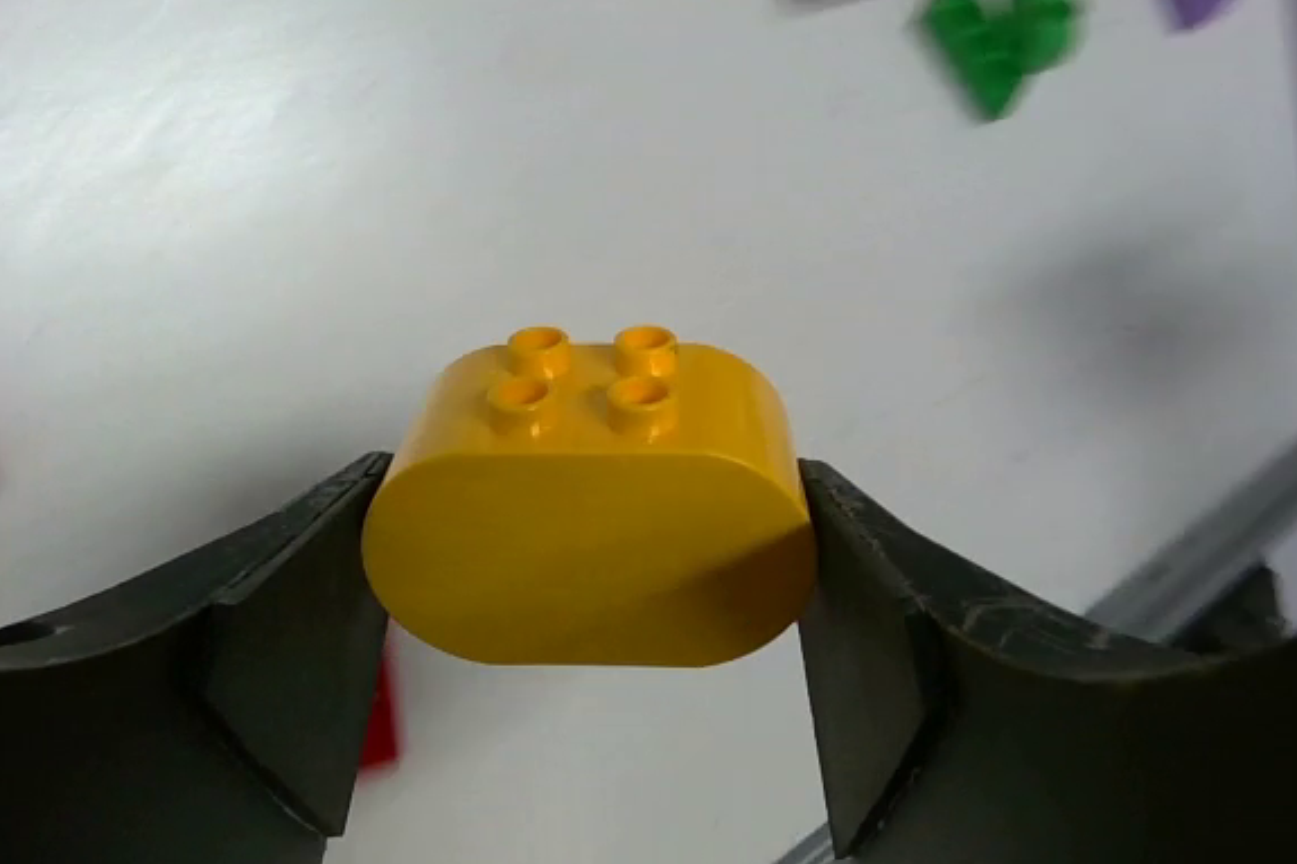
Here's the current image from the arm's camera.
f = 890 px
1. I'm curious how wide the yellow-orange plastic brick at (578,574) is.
Close to 5.6cm.
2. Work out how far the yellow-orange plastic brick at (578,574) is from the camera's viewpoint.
Roughly 12.0cm.
